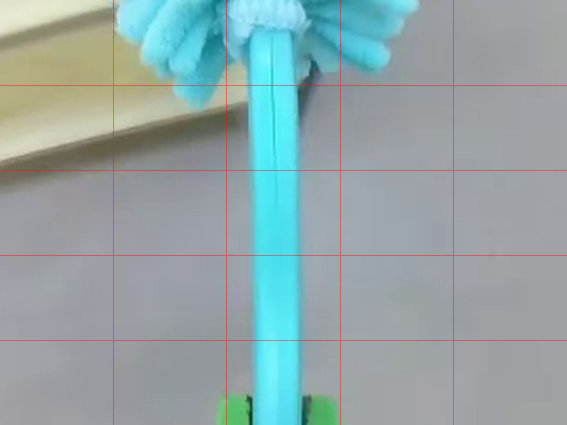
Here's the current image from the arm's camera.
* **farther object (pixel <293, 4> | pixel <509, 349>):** Pixel <509, 349>
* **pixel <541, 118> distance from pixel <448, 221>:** 13 cm
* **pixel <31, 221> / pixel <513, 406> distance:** 45 cm
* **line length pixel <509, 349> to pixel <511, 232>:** 10 cm
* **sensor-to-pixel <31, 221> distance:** 54 cm
